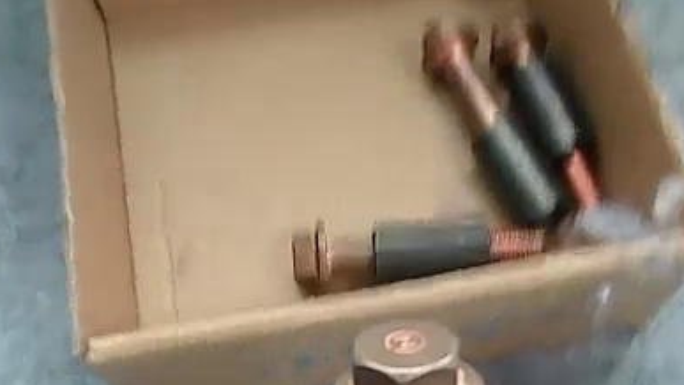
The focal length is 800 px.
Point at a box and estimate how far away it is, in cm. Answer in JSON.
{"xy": [246, 98], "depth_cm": 26.6}
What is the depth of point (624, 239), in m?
0.196
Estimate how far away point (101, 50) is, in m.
0.259
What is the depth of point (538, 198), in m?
0.239
